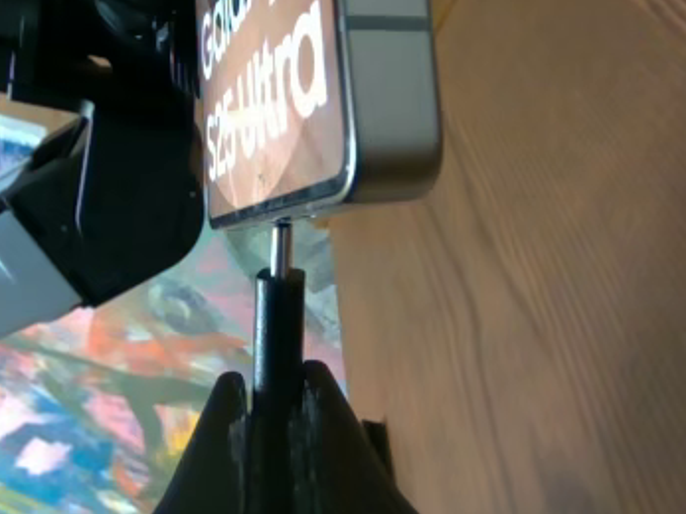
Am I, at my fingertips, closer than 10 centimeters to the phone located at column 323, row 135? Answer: yes
